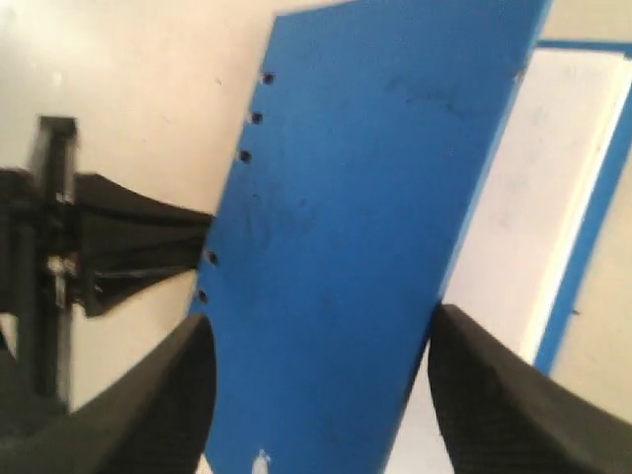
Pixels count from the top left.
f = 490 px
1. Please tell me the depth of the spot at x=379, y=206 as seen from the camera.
about 13.2cm
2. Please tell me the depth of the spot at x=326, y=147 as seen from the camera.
about 15.5cm
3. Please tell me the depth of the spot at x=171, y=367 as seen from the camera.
about 8.9cm
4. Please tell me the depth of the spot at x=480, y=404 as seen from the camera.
about 8.1cm
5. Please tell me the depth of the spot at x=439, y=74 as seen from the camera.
about 12.4cm
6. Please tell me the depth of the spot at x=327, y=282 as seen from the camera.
about 14.3cm
